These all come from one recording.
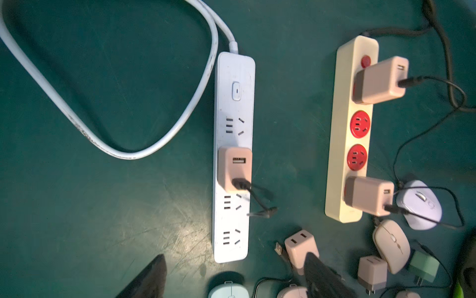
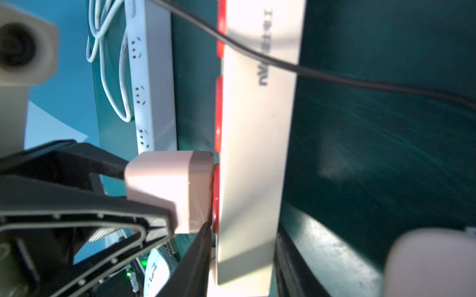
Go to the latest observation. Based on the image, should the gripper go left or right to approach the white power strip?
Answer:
Left
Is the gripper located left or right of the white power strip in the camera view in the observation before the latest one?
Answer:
Left
